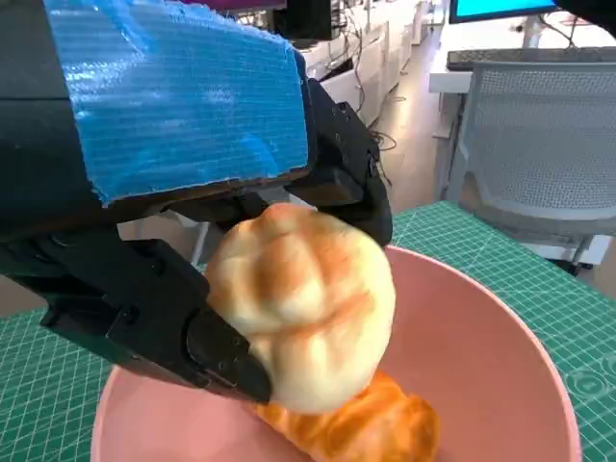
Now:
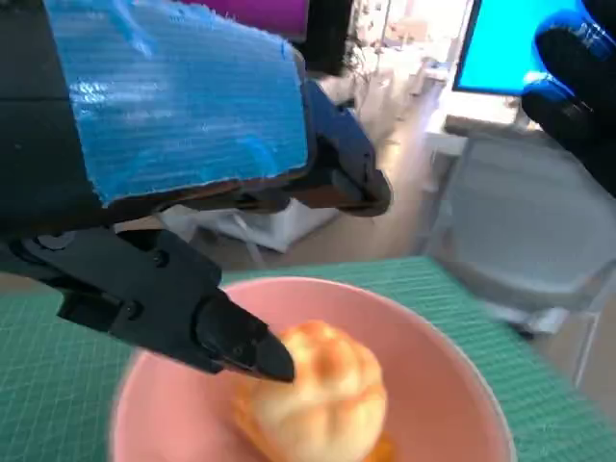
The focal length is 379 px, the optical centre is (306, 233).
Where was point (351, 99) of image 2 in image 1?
[346, 61]
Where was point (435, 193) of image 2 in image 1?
[449, 138]
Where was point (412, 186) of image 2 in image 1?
[424, 139]
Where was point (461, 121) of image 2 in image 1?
[464, 56]
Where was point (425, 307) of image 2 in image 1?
[454, 254]
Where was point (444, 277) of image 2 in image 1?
[469, 220]
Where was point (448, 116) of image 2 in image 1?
[449, 53]
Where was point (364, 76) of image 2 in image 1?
[356, 33]
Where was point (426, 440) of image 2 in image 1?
[473, 396]
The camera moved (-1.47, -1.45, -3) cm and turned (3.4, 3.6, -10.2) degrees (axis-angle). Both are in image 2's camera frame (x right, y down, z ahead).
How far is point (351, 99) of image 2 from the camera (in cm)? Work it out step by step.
Match in image 1: (346, 61)
Lens distortion: small
Corrected for the turn = (346, 61) rotated by (-3.4, -3.6, 10.2) degrees = (348, 96)
Shift in x = 348 - 351 = -3 px, too small to triangulate
Depth by eye ≈ 175.3 cm
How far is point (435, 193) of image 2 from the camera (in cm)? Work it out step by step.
Match in image 1: (449, 138)
Lens distortion: small
Corrected for the turn = (449, 138) rotated by (-3.4, -3.6, 10.2) degrees = (433, 187)
Shift in y = 187 - 193 = -6 px, too small to triangulate
Depth by eye ≈ 102.5 cm
